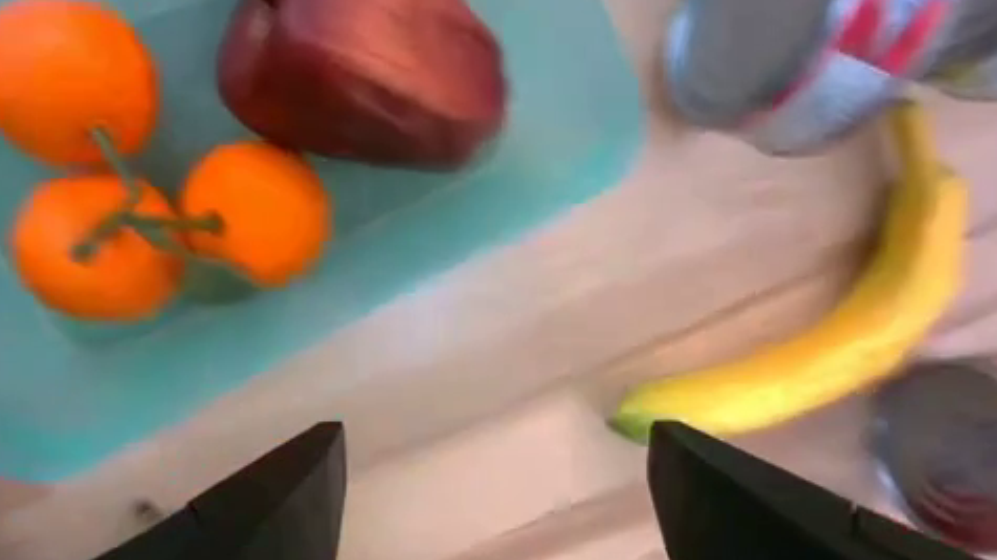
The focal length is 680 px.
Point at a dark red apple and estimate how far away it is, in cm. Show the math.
Pixel: (364, 59)
Edge pixels: (219, 56), (502, 56)
Size in the image = 502 - 219 = 283 px
Physical size: about 7.5 cm
Distance = focal length * physical size / size in the image = 680 * 7.5 / 283 = 18.0 cm
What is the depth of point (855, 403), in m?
0.322
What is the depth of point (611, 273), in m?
0.272
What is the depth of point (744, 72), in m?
0.211
